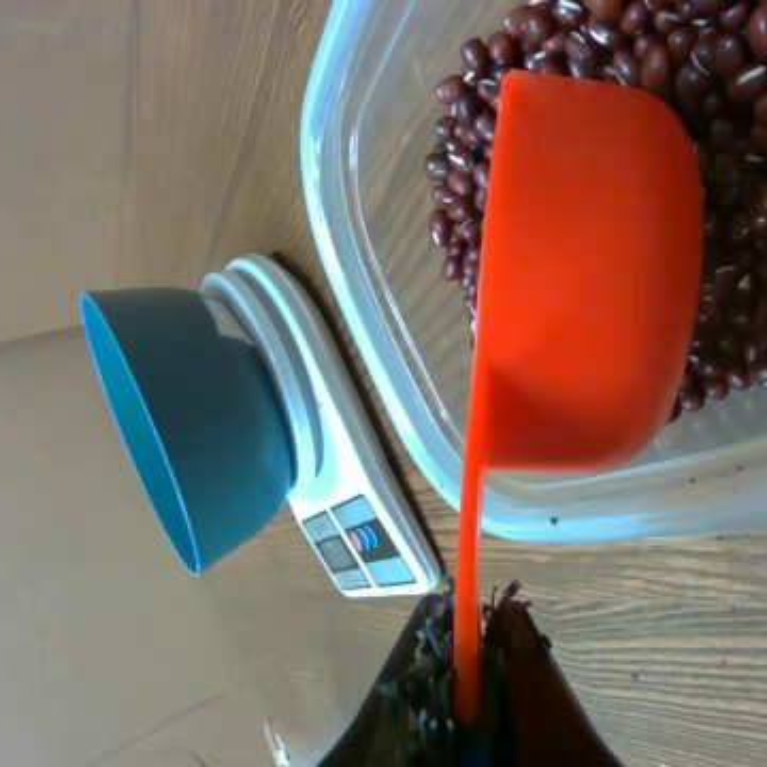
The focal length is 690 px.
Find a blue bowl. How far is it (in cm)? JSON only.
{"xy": [192, 403], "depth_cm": 32.6}
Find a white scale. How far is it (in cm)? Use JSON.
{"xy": [350, 508], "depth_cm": 38.8}
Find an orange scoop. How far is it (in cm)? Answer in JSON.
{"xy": [591, 254], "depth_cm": 9.4}
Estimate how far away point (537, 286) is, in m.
0.09
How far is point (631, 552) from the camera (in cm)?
24.0
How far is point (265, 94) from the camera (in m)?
0.36
